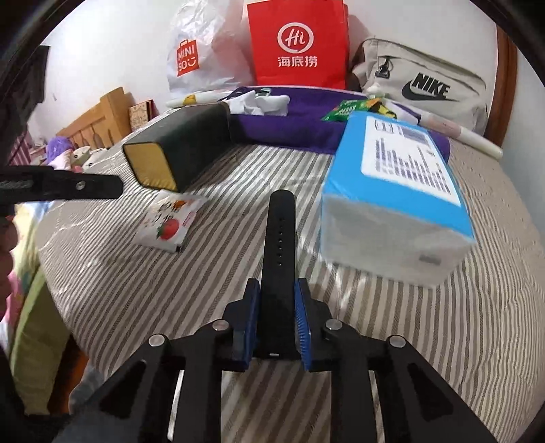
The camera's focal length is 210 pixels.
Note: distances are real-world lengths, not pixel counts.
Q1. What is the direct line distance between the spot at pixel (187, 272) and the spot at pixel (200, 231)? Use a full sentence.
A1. As the crow flies, the spot at pixel (187, 272) to the spot at pixel (200, 231) is 4 cm.

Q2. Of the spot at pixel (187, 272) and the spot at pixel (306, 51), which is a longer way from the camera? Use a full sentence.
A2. Comparing the spot at pixel (306, 51) and the spot at pixel (187, 272), the more distant object is the spot at pixel (306, 51).

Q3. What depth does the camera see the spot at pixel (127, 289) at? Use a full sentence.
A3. From where the picture was taken, the spot at pixel (127, 289) is about 13 cm away.

